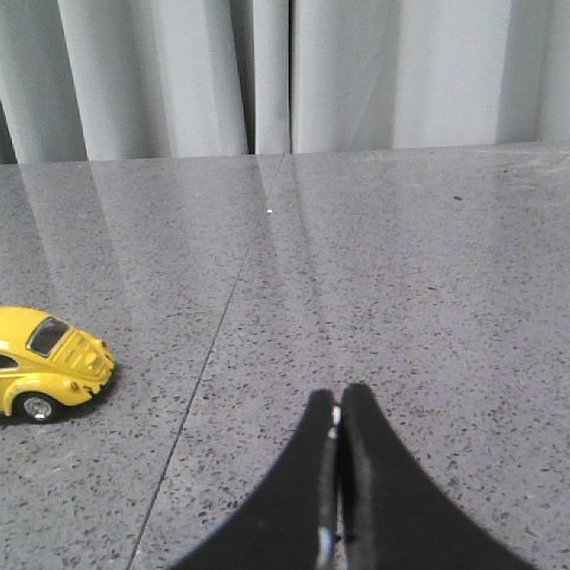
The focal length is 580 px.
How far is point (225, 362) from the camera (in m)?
0.291
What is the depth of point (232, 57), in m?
0.647
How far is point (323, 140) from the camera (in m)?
0.680
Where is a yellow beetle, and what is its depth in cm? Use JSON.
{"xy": [30, 365], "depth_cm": 24.9}
